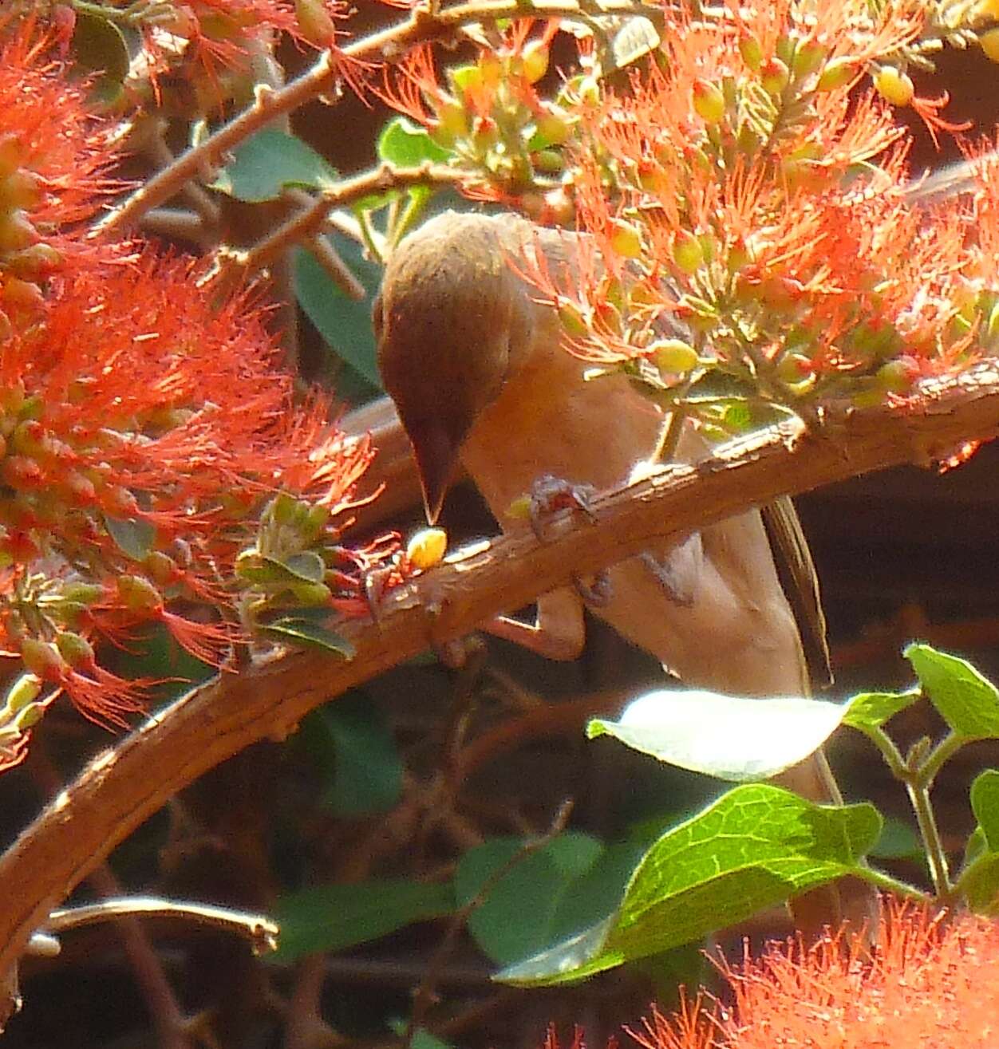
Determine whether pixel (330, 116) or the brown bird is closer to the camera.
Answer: the brown bird
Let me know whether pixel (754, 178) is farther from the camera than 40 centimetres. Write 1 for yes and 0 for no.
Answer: 0
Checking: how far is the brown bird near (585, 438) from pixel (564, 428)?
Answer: roughly 0.4 centimetres
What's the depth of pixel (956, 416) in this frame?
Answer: roughly 30.2 centimetres
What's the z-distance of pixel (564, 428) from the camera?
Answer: roughly 42.5 centimetres
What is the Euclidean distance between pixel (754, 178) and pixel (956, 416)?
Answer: roughly 3.8 centimetres
